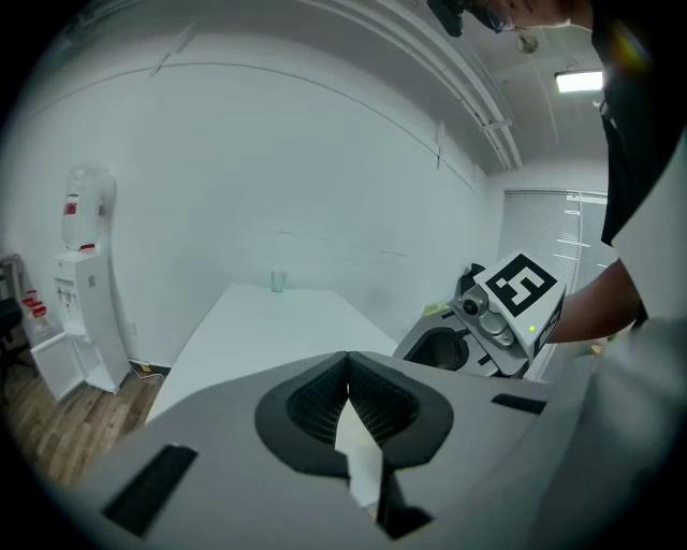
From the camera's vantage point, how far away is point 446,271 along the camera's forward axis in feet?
5.403

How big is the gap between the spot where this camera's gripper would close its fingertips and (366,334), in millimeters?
478

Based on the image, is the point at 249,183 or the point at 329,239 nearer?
the point at 249,183

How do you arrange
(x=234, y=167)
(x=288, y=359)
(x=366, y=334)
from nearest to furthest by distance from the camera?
1. (x=288, y=359)
2. (x=366, y=334)
3. (x=234, y=167)

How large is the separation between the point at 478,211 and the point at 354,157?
1.977m

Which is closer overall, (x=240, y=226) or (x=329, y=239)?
(x=240, y=226)

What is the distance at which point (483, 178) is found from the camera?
5.833ft

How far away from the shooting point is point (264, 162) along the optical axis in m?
0.738

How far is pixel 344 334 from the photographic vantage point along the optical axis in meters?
0.527

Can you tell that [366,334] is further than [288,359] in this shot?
Yes

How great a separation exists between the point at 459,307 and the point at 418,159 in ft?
5.094

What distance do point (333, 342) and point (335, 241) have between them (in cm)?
69.6

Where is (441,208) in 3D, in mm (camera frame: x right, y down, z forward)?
(975, -656, 1421)

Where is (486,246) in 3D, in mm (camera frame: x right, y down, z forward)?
(2061, -402, 1889)

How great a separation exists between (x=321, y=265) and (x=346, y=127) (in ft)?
3.160

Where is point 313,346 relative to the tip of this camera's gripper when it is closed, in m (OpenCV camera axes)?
(-0.094, 0.151, 0.321)

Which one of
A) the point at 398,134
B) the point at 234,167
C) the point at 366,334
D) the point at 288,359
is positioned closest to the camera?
the point at 288,359

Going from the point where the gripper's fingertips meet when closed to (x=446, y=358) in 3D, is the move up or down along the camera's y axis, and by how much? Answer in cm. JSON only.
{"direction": "down", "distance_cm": 4.4}

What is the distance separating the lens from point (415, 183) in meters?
1.217

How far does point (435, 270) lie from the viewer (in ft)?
5.076

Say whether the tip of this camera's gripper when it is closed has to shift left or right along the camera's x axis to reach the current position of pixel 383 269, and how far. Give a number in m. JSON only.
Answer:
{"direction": "right", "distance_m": 0.298}

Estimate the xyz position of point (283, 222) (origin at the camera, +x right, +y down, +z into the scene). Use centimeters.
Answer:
(-34.4, -29.2, 86.6)

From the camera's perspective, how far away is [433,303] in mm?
1658

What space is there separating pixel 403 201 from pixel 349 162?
525 millimetres

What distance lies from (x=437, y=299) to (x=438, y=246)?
0.602 meters

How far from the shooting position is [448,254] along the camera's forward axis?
63.15 inches

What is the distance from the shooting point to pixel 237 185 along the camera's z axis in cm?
70.9
